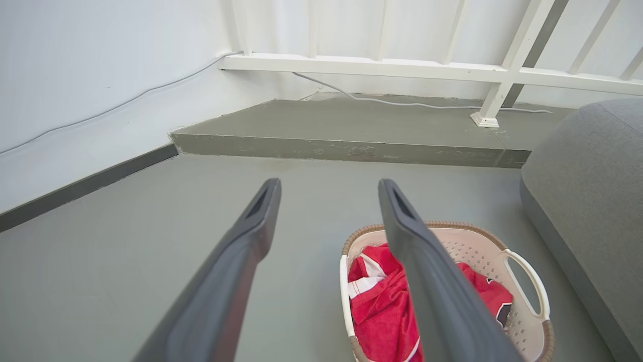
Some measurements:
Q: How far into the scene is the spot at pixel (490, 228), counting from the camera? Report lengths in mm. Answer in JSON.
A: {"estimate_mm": 585}
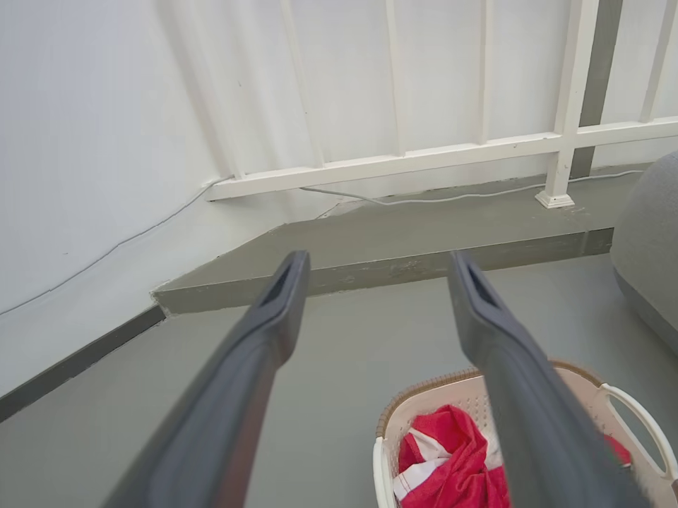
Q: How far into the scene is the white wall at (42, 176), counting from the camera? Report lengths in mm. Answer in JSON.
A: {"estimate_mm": 615}
